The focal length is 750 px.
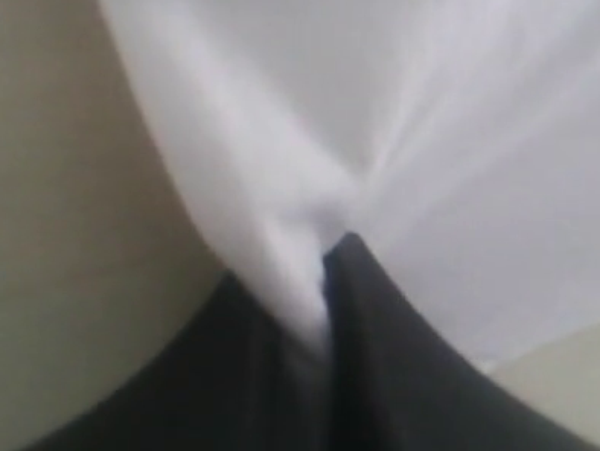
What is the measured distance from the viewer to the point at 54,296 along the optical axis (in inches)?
4.47

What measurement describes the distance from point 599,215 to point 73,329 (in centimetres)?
10.5

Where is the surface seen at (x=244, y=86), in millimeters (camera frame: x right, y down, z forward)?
(-9, -22, 117)

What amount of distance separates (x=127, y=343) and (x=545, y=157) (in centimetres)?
8.6

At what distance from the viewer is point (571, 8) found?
14.4 centimetres

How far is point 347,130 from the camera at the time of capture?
0.12 meters

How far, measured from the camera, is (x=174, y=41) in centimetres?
11.1

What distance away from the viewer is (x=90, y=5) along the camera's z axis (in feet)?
0.35

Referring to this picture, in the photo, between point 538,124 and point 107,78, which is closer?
point 107,78

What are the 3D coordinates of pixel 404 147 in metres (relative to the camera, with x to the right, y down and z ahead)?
(0.018, -0.014, 0.130)

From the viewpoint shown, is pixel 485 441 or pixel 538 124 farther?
pixel 538 124

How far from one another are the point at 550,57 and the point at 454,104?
25mm

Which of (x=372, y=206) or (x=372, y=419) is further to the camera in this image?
(x=372, y=206)

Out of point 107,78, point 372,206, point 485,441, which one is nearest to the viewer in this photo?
point 485,441

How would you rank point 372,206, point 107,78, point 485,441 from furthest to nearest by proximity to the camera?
point 372,206 > point 107,78 > point 485,441

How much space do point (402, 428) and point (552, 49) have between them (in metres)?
0.10

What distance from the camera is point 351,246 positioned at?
11.6 cm

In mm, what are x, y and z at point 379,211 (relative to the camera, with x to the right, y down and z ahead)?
(14, -3, 130)

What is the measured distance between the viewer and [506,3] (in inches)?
5.38

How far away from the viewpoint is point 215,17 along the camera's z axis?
4.47 inches

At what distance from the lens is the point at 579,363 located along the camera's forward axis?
0.540ft

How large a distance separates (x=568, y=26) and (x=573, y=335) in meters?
0.07
